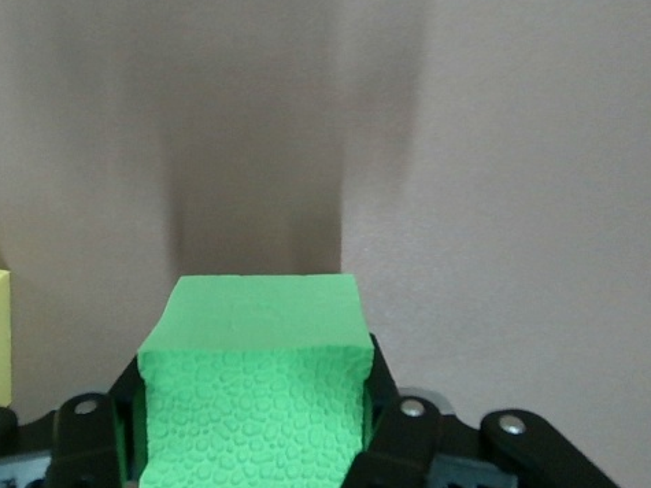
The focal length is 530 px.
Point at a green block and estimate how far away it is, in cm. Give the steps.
Pixel: (256, 362)
Edges: (147, 387), (363, 387)
Apparent span = 363 - 147 = 216 px
True span ~ 5.4 cm
Distance = focal length * true span / apparent span = 530 * 5.4 / 216 = 13.2 cm
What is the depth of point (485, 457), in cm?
10.4
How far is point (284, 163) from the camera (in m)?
0.200
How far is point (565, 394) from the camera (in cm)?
21.7
